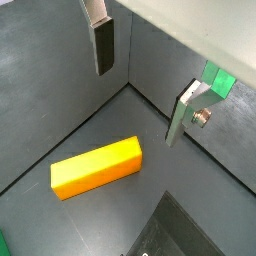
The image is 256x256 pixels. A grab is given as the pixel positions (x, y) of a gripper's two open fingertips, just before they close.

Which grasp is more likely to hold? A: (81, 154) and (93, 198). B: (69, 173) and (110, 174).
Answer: A

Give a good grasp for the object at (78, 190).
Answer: [[113, 141], [124, 189]]

